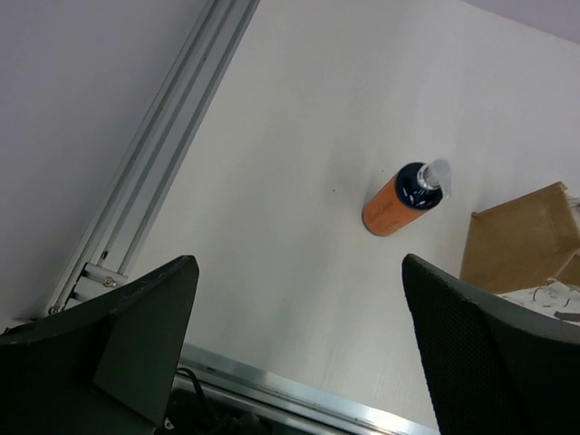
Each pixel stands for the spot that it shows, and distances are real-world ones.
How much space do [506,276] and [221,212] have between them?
366 millimetres

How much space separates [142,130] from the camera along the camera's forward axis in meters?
0.529

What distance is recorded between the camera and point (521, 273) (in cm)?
39.0

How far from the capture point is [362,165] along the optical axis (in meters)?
0.530

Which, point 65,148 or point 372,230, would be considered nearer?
point 65,148

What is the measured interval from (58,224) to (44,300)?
0.346 feet

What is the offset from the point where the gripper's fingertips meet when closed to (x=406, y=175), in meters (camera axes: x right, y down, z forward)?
(0.120, -0.065, 0.233)

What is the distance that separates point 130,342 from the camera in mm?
93

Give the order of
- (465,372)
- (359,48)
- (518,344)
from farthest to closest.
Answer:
(359,48)
(465,372)
(518,344)

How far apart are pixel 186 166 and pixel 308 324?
0.908 feet

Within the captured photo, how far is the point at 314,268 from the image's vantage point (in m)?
0.481

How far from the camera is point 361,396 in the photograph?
44.4 cm

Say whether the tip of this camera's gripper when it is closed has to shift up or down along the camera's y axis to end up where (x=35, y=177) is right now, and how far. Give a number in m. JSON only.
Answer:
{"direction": "up", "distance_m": 0.064}

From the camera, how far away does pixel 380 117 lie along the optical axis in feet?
1.825

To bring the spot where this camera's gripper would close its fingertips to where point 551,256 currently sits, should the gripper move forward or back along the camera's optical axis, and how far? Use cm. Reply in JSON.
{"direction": "forward", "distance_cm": 21.0}

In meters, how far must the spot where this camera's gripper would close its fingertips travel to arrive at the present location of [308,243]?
0.342

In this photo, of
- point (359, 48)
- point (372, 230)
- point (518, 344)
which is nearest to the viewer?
point (518, 344)

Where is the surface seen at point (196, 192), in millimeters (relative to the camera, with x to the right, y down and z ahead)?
(-137, -36, 494)

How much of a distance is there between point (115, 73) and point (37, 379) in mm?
486

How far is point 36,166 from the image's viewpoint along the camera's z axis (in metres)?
0.383

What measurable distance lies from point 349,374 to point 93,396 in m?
0.422

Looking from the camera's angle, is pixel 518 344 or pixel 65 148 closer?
pixel 518 344

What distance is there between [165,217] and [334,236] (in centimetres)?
23.4

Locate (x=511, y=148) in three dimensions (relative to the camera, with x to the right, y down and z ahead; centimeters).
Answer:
(35.1, -11.3, 56.7)

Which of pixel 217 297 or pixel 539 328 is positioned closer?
pixel 539 328

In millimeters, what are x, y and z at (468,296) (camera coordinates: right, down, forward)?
(48, 21, 96)

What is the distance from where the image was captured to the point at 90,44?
0.397 m
